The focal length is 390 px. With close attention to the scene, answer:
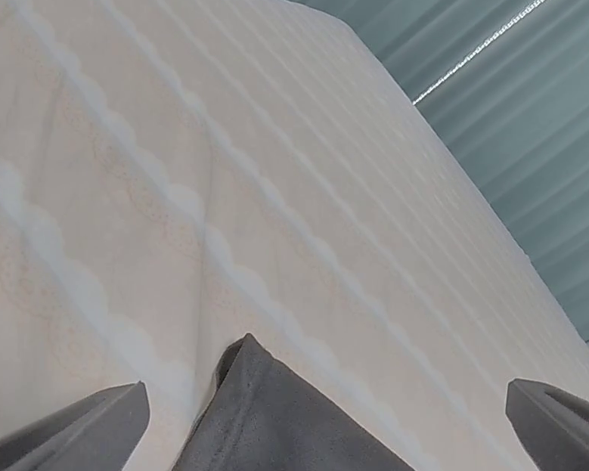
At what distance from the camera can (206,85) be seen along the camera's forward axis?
11.73 inches

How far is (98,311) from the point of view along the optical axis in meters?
0.148

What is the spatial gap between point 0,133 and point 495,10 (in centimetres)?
141.8

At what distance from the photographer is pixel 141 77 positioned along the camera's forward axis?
0.801 ft

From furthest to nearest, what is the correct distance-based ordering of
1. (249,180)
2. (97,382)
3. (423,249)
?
(423,249), (249,180), (97,382)

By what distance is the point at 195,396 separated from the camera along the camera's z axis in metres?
0.157

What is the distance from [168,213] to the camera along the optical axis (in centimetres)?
20.2

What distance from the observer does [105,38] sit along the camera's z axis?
237 millimetres

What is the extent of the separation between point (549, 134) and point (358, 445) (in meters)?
1.381

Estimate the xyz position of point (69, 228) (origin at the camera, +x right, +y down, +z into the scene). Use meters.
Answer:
(-0.096, -0.002, 0.157)

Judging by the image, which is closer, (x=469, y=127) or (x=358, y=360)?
(x=358, y=360)

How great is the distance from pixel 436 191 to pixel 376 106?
19.4 cm

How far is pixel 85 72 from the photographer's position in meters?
0.208

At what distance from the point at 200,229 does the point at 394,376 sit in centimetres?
16.4

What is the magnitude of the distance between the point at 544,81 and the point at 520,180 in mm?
365

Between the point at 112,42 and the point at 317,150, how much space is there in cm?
21.1

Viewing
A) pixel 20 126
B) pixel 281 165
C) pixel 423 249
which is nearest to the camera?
pixel 20 126

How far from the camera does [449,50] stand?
119.6cm

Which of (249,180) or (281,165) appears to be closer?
(249,180)

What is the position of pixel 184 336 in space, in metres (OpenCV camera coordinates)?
(-0.049, 0.045, 0.170)

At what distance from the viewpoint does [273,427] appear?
163 mm

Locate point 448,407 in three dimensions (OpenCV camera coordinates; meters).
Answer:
(0.119, 0.139, 0.285)
